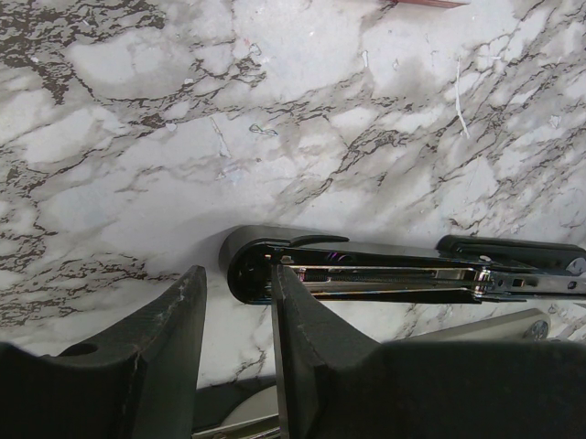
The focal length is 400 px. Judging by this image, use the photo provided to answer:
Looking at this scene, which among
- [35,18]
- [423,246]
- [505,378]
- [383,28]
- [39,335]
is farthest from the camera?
[423,246]

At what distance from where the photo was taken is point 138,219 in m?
0.15

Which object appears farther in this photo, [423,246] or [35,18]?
[423,246]

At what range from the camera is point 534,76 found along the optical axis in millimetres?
231

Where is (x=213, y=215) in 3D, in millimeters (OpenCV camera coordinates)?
(-33, -2, 163)

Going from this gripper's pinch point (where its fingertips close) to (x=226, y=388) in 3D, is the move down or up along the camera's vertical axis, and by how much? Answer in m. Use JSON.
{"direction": "down", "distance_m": 0.063}

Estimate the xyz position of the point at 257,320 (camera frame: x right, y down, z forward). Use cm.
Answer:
(-1.7, 4.9, 18.9)

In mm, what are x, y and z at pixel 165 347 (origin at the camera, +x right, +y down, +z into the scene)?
(-25, 25, 75)

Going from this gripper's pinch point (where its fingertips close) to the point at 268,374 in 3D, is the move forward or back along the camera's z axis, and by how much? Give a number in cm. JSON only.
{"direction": "forward", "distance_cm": 5.5}

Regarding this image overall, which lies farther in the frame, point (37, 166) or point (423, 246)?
point (423, 246)

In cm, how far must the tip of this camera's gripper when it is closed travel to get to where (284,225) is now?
4.1

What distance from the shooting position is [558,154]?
0.866 feet

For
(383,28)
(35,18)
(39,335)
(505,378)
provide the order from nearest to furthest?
1. (505,378)
2. (35,18)
3. (39,335)
4. (383,28)

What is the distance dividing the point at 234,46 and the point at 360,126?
0.224 ft

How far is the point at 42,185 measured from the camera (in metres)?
0.13

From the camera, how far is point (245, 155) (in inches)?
6.37

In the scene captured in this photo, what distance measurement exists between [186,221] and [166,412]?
0.09 meters

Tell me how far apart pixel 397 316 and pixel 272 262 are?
109 millimetres

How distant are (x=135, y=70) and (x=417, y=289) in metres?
0.16

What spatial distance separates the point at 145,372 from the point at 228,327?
12.5 centimetres

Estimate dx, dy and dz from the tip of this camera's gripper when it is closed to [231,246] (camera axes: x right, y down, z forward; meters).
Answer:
(-0.006, -0.009, 0.015)

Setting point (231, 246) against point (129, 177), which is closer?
point (129, 177)

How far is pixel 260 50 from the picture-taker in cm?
15.2

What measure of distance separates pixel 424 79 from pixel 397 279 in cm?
9.6

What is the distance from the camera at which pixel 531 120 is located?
0.24m

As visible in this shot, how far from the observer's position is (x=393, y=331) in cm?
23.9

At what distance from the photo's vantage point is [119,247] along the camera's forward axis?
0.484 feet
